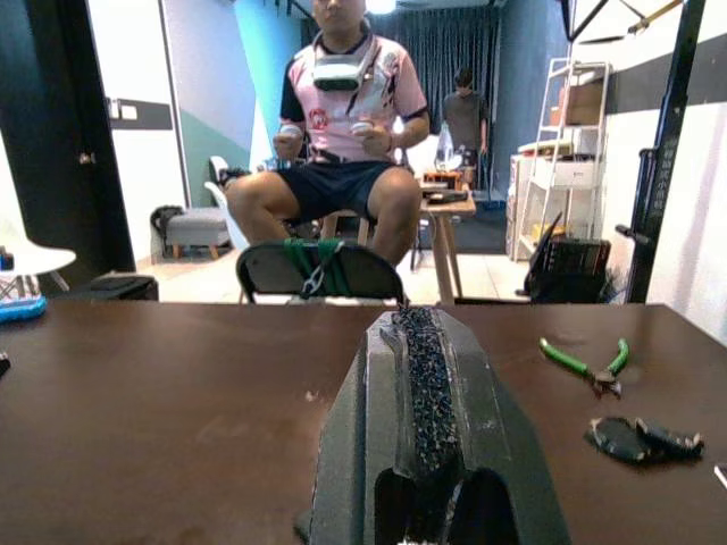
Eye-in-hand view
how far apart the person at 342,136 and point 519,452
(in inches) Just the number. 56.2
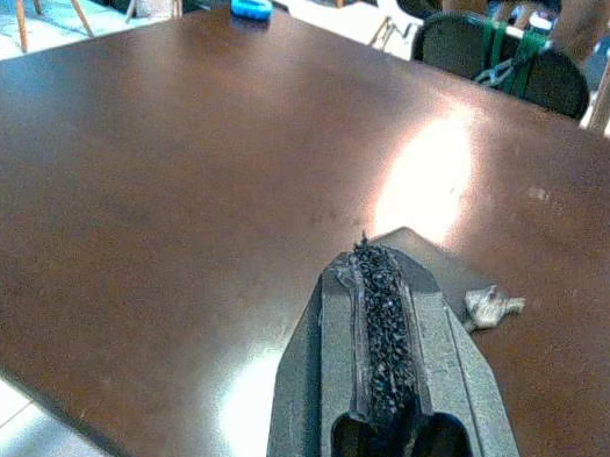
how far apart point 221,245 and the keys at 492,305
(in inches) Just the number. 8.3
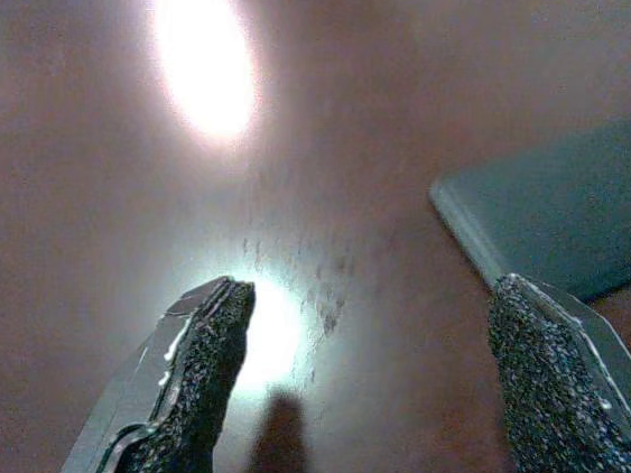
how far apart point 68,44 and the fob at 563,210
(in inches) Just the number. 10.4
